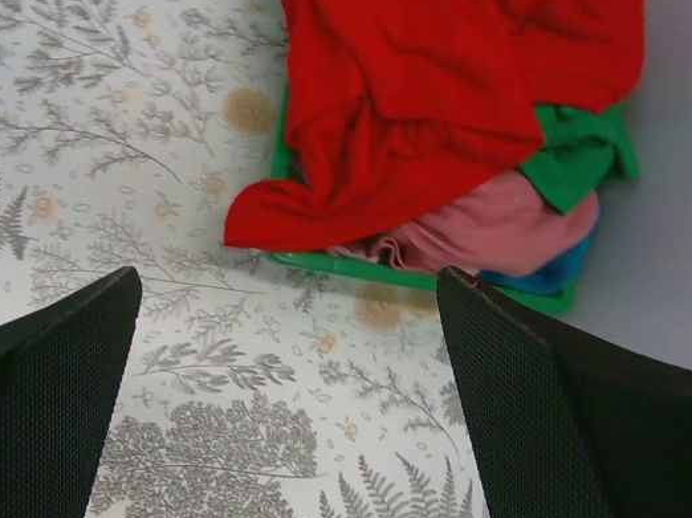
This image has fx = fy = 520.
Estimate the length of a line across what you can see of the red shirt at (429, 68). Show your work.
Physical size ≈ 22.8 cm
Endpoints: (288, 68), (640, 68)
Size in the image = 640 − 288 = 352 px
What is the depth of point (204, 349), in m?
0.359
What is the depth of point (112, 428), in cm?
33.0
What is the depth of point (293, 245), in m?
0.316
